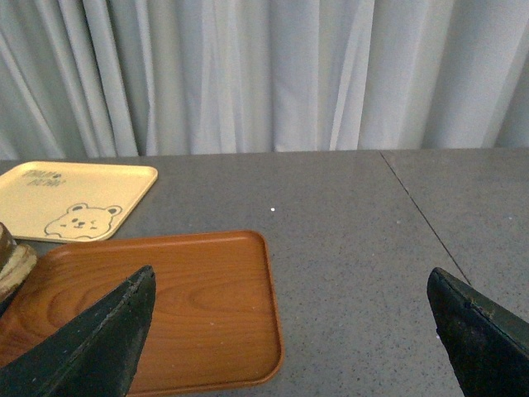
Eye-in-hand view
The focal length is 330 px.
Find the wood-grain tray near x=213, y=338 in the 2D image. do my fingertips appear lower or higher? Higher.
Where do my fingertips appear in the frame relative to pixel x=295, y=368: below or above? Above.
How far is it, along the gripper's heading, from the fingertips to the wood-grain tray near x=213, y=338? Approx. 149 mm.
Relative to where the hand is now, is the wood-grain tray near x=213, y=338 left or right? Left.
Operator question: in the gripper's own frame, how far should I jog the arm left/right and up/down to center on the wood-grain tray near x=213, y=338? 62 mm left / 225 mm down.
